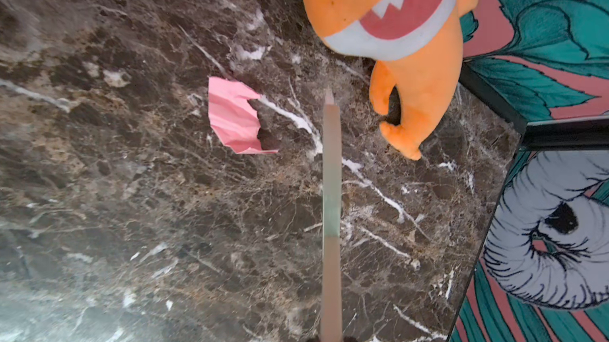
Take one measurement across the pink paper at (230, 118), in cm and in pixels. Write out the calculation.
Real size ≈ 3.9 cm
Edges: (211, 125), (256, 110)
Size in the image = √((256 − 211)² + (125 − 110)²) = 47 px
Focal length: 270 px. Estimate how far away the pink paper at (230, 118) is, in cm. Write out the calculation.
Distance from the camera = focal length × real size / size in the image = 270 × 3.9 / 47 = 22.4 cm
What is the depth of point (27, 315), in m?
0.200
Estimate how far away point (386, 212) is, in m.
0.315
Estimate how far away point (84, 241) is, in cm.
20.8
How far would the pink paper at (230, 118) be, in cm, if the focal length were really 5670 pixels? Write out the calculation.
Distance from the camera = focal length × real size / size in the image = 5670 × 3.9 / 47 = 470.5 cm
